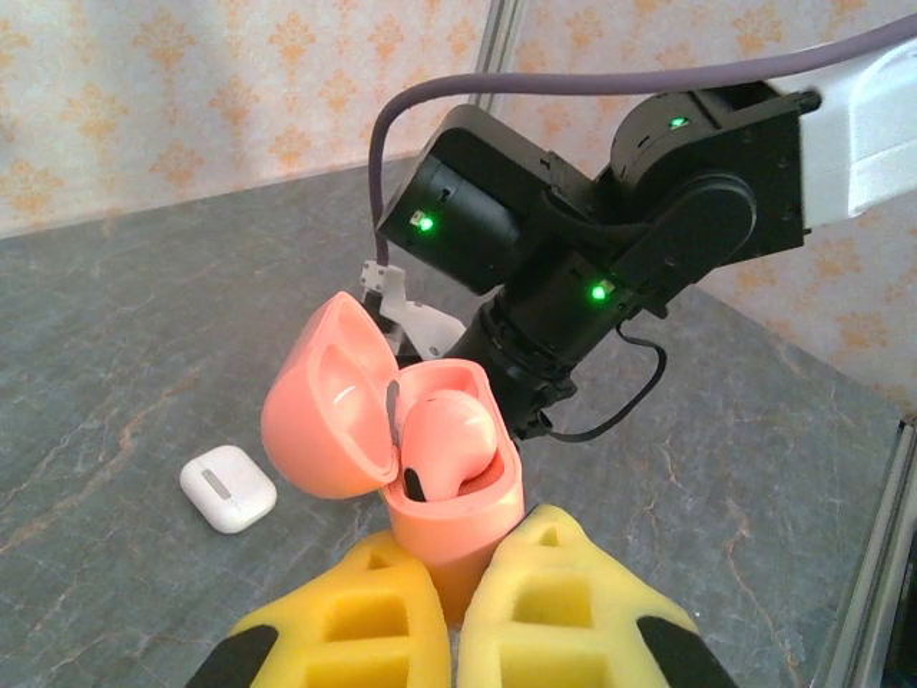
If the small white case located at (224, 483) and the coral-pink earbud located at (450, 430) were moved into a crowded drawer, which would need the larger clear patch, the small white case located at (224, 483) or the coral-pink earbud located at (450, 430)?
the small white case
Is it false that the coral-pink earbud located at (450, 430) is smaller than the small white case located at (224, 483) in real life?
no
